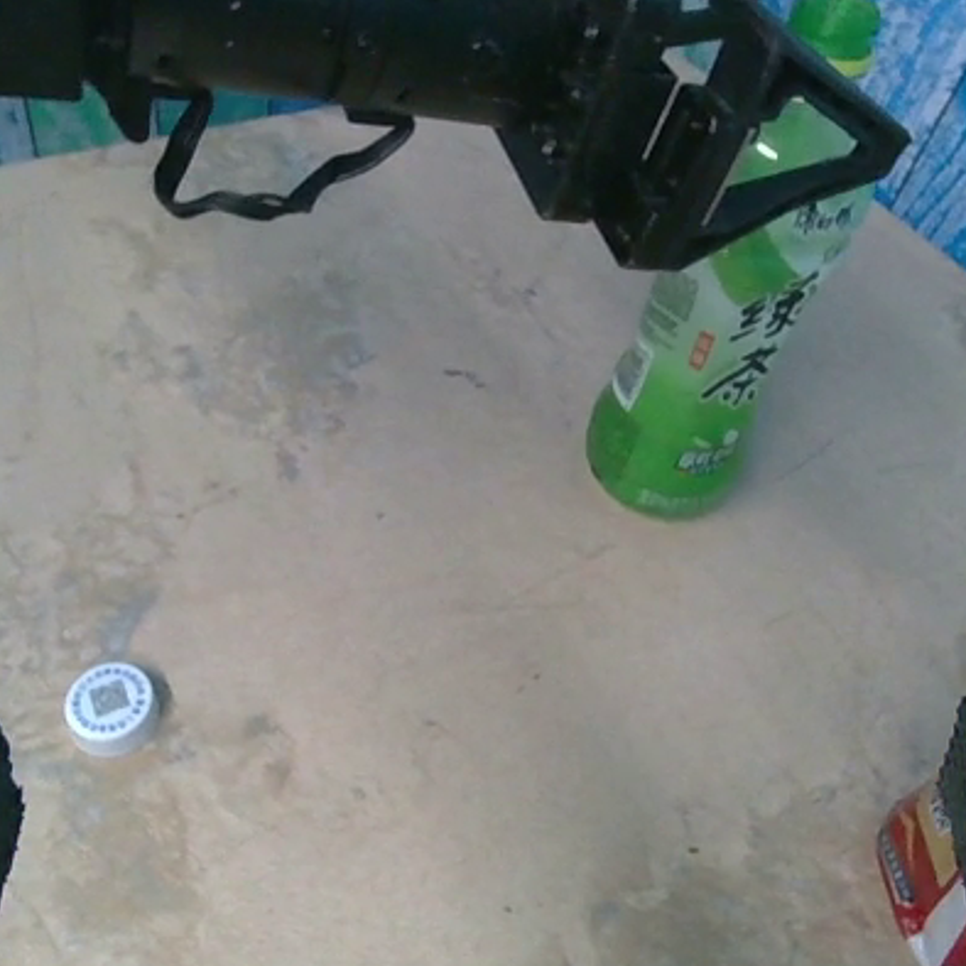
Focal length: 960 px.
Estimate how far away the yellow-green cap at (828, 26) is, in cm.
28.7
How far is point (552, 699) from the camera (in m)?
0.361
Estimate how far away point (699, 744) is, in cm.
35.5
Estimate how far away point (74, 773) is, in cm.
32.1
